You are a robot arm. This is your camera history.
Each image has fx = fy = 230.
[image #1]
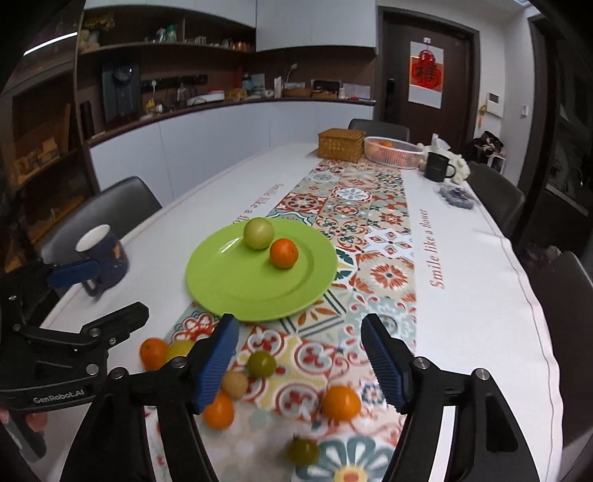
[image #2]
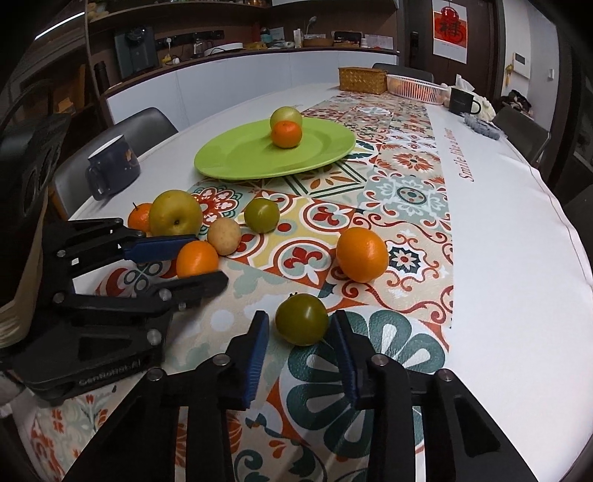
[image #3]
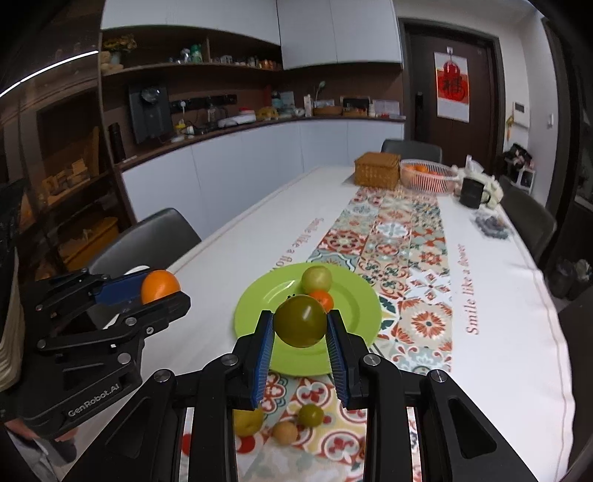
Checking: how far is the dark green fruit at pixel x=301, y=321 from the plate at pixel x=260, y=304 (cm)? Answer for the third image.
My estimate is 26.9 cm.
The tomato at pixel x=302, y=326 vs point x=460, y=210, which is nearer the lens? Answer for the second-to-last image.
Going with the tomato at pixel x=302, y=326.
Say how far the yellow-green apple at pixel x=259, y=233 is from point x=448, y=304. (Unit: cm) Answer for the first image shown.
Approximately 30.3 cm.
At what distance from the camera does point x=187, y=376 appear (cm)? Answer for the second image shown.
7.0 cm, roughly.
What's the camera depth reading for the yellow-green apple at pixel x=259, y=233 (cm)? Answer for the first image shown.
Roughly 34.1 cm from the viewpoint.
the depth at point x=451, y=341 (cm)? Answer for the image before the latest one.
The depth is 11.4 cm.
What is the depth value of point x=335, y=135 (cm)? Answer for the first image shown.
About 78.6 cm from the camera.
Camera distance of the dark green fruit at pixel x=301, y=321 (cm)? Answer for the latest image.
Roughly 10.7 cm.
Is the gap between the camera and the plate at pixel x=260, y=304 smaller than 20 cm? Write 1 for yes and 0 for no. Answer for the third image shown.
0
